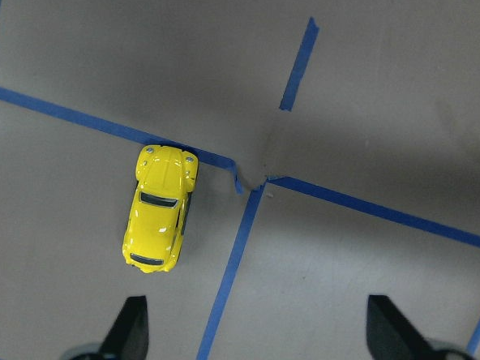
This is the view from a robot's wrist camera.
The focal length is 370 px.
Does the car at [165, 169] appear on the left or right relative to the tool tip?
To center on the car, the arm must translate left.
Still short of the car after the jaws advance 10 inches straight ahead? Write 1 for yes and 0 for no.
0
From the camera's perspective on the wrist, up or down to point at the car?
Going by the hand-eye camera, the hand must shift toward the car up.
